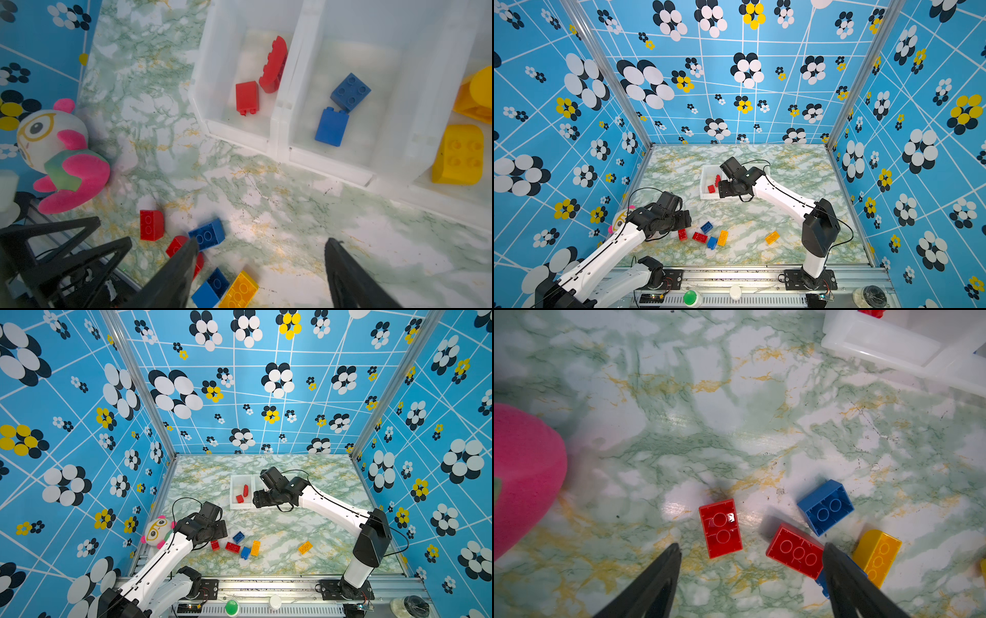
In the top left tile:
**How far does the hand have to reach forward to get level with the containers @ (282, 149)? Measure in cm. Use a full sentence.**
The forward distance from the fingertips along the gripper's pointing direction to the containers @ (282, 149) is 12.5 cm.

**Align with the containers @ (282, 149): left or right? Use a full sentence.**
Aligning the TCP with the containers @ (282, 149) requires a shift to the right.

